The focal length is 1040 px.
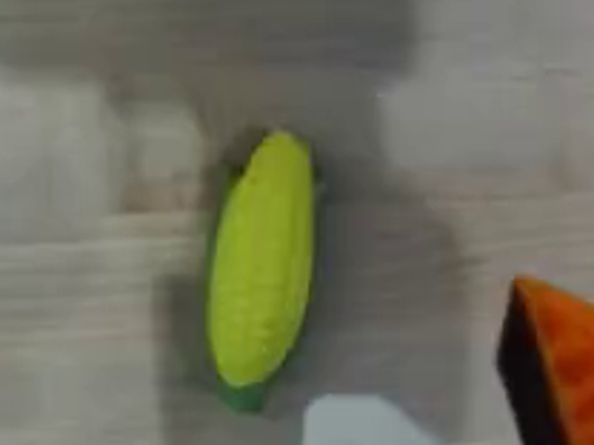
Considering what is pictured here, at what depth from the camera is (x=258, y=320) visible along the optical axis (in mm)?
342

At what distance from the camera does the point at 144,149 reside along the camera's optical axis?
1.210 feet

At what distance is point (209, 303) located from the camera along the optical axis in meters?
0.354

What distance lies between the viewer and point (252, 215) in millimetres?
347

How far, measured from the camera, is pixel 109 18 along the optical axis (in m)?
0.369

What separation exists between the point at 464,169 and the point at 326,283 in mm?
66

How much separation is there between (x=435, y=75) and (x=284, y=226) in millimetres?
86

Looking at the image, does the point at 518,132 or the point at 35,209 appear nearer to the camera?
the point at 35,209

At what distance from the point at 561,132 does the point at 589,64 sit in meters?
0.027

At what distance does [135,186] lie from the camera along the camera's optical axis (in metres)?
0.368

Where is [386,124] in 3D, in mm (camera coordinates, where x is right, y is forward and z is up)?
(32, 384, 35)

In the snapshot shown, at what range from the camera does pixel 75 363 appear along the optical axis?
361mm

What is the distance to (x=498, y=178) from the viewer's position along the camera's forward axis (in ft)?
1.279

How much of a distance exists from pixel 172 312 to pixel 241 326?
0.118ft

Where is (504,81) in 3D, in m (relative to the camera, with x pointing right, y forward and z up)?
(0.075, 0.391, 0.051)

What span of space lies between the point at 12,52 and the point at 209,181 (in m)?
0.081

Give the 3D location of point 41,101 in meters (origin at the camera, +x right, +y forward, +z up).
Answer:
(-0.089, 0.364, 0.042)

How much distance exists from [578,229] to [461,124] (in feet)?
0.196

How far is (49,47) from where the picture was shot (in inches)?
14.37
